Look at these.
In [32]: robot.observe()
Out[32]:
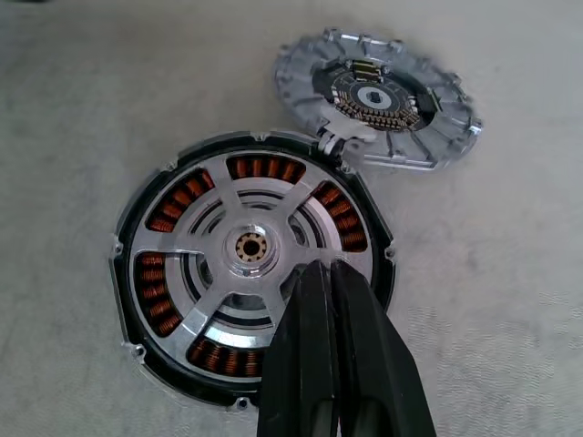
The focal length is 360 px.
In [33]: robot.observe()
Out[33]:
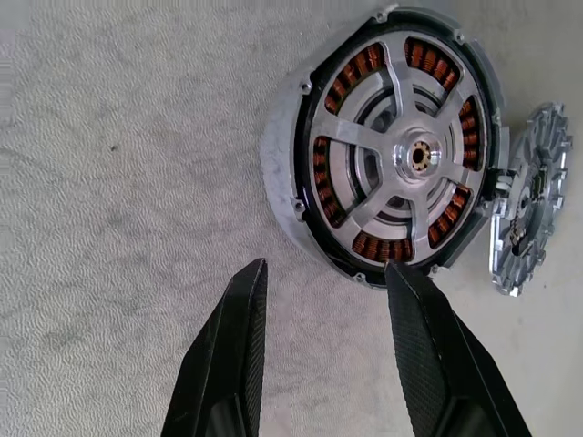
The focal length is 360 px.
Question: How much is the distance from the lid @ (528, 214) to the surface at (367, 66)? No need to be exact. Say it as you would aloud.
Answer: Thirteen centimetres

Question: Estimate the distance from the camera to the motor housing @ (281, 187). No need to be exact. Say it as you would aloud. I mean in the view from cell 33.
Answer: Eleven centimetres

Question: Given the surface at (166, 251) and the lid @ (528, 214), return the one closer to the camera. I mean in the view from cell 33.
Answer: The surface at (166, 251)

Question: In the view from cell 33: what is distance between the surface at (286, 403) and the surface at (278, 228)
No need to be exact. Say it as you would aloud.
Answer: Seven centimetres

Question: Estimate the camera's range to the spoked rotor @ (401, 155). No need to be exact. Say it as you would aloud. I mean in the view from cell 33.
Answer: Twelve centimetres

